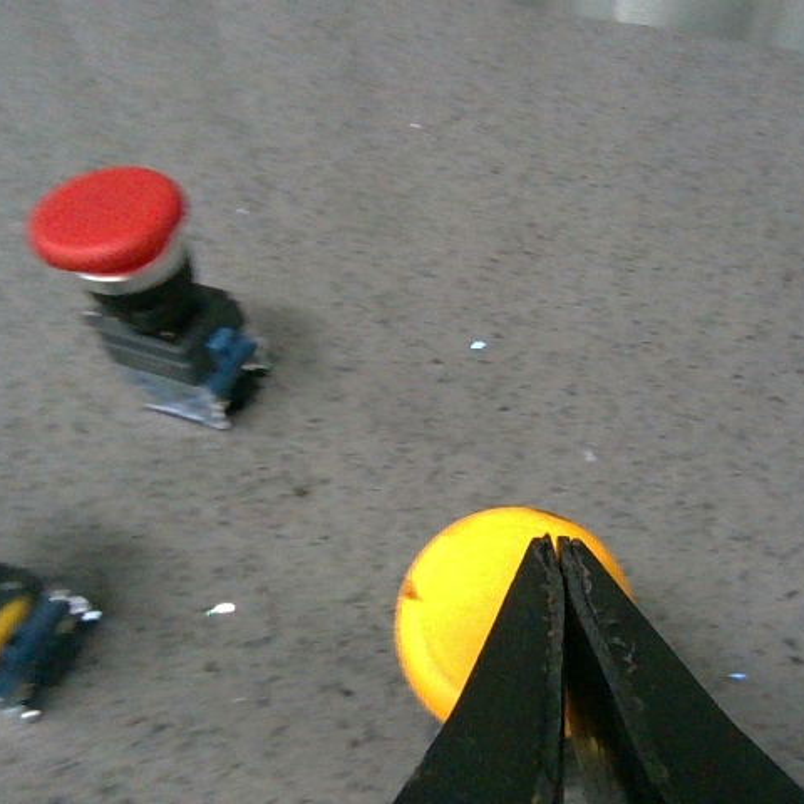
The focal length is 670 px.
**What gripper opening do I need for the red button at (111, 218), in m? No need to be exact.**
0.04 metres

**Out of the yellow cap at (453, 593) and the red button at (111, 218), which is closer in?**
the yellow cap

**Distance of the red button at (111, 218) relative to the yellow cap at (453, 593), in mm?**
134 millimetres

